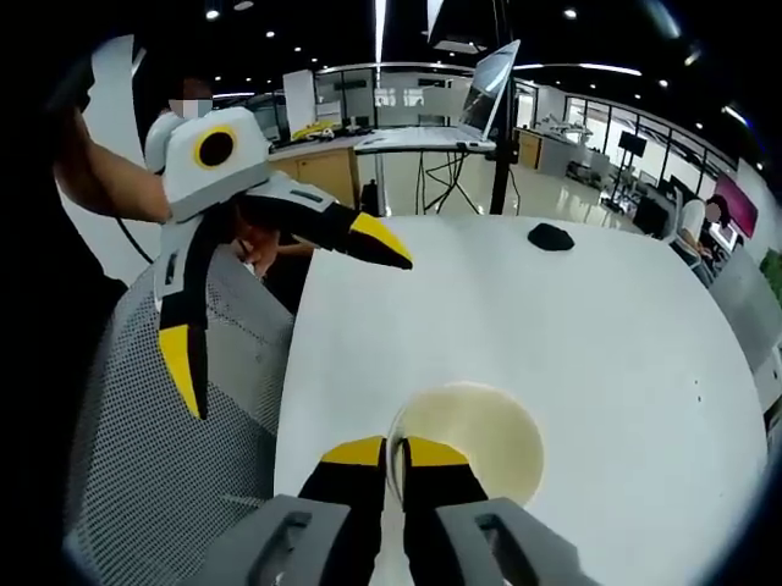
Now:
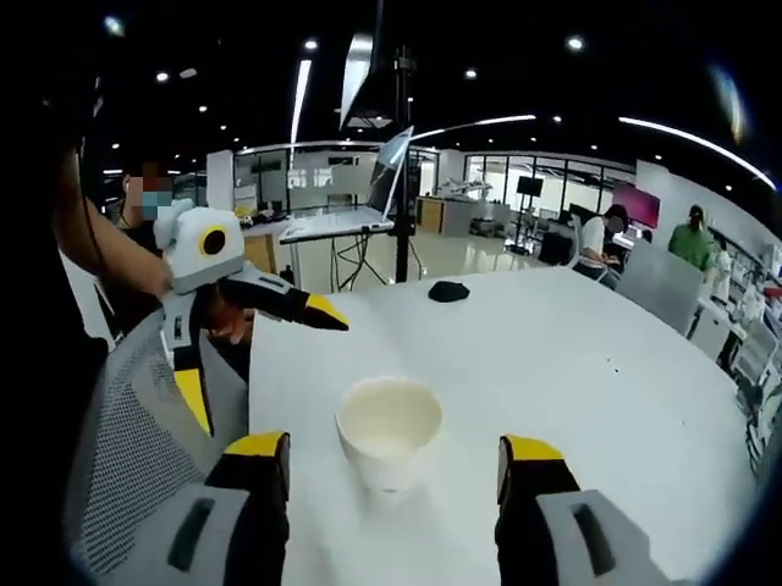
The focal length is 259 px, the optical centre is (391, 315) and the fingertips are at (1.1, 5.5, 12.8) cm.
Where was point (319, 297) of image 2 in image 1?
[374, 219]
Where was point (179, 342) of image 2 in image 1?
[169, 288]
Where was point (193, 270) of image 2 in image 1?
[193, 188]
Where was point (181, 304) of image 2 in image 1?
[180, 235]
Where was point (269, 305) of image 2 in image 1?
[301, 227]
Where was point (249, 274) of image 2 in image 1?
[278, 186]
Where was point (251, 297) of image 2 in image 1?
[279, 216]
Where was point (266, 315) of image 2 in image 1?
[300, 239]
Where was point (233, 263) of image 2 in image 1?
[251, 173]
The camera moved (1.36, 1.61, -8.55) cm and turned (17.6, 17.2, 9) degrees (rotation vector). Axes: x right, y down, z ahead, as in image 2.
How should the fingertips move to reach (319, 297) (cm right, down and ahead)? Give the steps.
Same point in image 1: (374, 219)
Lens distortion: too large to triangulate
Depth by eye ≈ 25.3 cm
Right of the camera ≈ -7.3 cm
Down from the camera ≈ -1.9 cm
Offset = (right, down, depth) − fingertips = (-7.3, -1.9, 25.3) − (1.1, 5.5, 12.8) = (-8.4, -7.4, 12.5) cm
Between the fingers? no
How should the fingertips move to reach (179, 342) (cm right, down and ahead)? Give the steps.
Same point in image 1: (169, 288)
Lens distortion: large, but it has little effect on this depth
Corrected for the turn = (169, 288) rotated by (-17.6, -17.2, -9) degrees = (-33, 436)
Shift in x = -33 − 179 = -212 px
Pixels from centre = -33 − 391 = -424 px
Depth = (focal length × move right − pixels from centre × move ahead) ÷ shift = (259 × 1.36 − (-424) × (-8.55)) ÷ (-212) = (352.24 − 3625.2) ÷ (-212) = -3272.96 ÷ (-212) = 15.4 cm
Right of the camera ≈ -17.0 cm
Down from the camera ≈ 2.1 cm
Offset = (right, down, depth) − fingertips = (-17.0, 2.1, 15.4) − (1.1, 5.5, 12.8) = (-18.1, -3.4, 2.6) cm
Between the fingers? no
